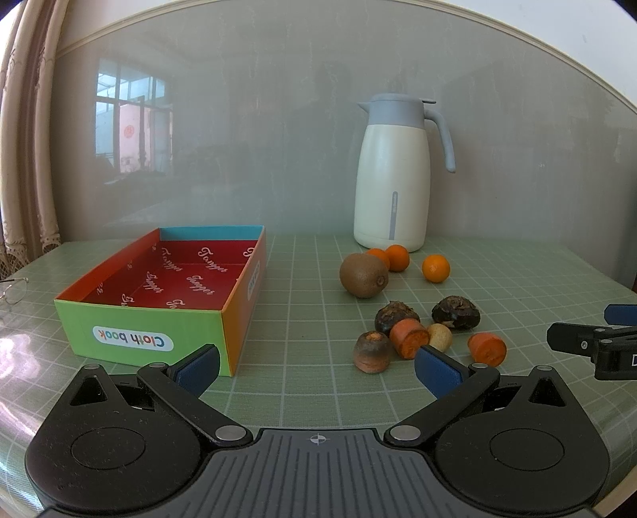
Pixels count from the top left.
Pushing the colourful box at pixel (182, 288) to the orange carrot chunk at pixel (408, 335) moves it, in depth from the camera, closer
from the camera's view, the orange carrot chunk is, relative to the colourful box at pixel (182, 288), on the right.
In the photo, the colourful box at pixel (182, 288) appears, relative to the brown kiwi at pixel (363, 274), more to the left.
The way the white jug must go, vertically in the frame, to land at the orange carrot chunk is down.
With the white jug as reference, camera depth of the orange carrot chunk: closer.
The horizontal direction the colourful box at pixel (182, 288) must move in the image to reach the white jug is right.
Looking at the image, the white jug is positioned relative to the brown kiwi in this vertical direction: up.
